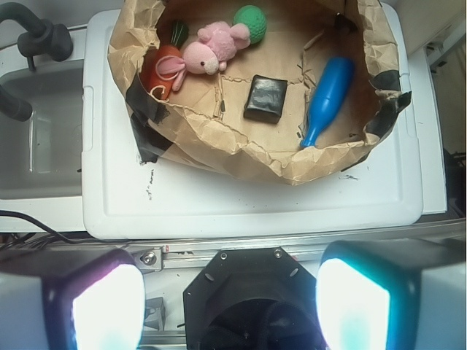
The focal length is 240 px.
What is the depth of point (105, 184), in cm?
28.6
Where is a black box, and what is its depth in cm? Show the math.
Position in the image: (265, 97)
Endpoints: (260, 122), (269, 78)
Size in the image = √((269 - 260)² + (122 - 78)²) = 45 px
Actual size ≈ 4.9 cm
Depth = focal length · actual size / size in the image = 240 · 4.9 / 45 = 26.1 cm
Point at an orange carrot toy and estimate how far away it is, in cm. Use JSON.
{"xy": [168, 53], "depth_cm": 26.7}
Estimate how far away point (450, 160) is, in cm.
27.9
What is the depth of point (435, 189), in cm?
27.6
